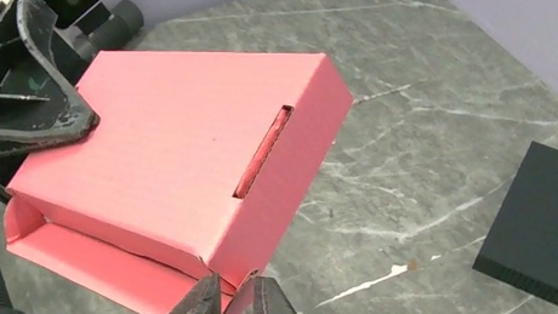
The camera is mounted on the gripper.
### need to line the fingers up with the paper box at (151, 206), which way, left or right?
left

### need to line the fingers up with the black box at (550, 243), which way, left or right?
right

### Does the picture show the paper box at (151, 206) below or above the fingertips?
above

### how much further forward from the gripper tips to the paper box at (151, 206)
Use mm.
around 34 mm

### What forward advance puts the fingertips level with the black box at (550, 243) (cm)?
around 20.6 cm

